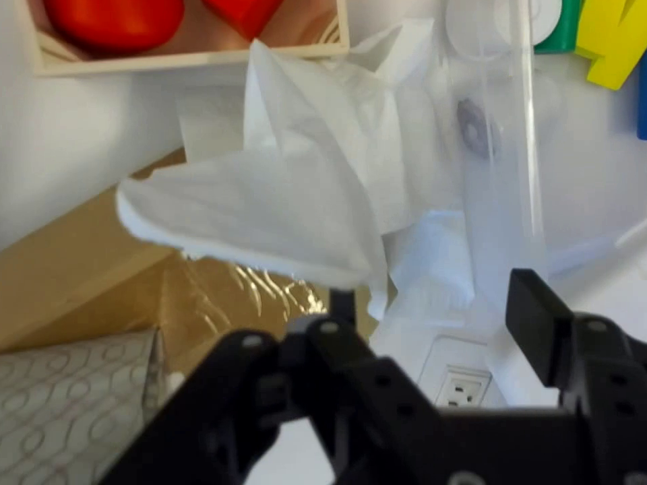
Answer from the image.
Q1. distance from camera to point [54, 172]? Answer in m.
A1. 0.262 metres

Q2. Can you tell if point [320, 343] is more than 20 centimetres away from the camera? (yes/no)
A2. No

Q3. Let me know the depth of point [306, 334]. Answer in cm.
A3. 12.2 centimetres

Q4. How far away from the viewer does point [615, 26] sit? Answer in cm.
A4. 30.1 centimetres

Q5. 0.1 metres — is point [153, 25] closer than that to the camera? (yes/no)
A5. No

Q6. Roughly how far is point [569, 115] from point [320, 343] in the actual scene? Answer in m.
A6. 0.293 metres

